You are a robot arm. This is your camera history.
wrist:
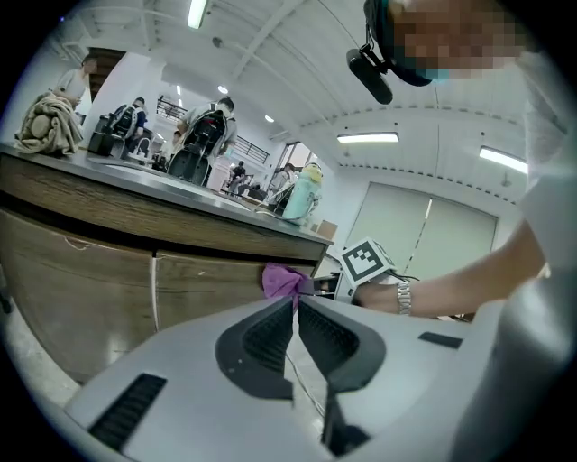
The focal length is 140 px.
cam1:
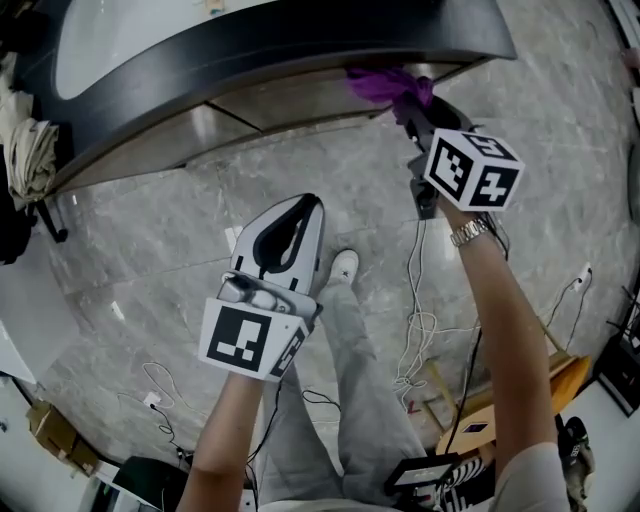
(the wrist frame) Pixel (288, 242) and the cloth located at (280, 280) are 0.08 meters apart.
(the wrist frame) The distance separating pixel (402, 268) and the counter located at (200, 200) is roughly 3.80 meters.
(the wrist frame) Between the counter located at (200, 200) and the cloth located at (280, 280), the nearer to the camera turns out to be the counter.
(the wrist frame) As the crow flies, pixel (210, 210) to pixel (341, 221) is 4.00 meters.
